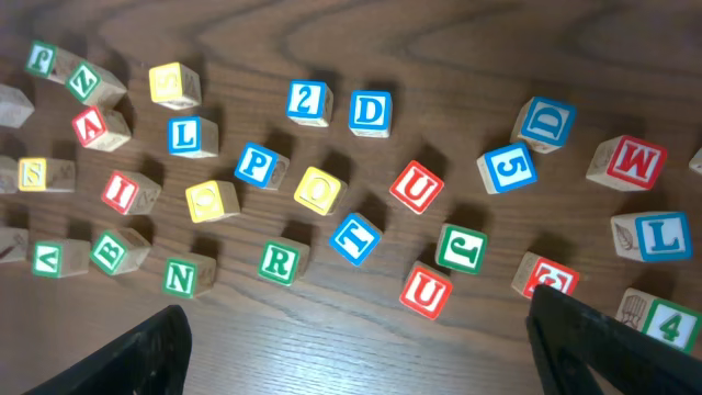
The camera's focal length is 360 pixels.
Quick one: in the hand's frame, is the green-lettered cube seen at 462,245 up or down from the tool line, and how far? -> down by 6.9 centimeters
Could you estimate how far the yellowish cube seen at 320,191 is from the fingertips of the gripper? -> ~18.9 centimeters
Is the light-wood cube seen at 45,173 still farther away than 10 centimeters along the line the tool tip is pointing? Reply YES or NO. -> YES
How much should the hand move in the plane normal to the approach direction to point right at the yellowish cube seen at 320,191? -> left by 2.2 centimeters, down by 4.1 centimeters
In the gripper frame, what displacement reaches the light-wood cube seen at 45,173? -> left by 28.1 centimeters, down by 4.6 centimeters, forward by 23.1 centimeters
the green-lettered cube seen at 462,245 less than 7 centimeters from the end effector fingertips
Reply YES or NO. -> NO
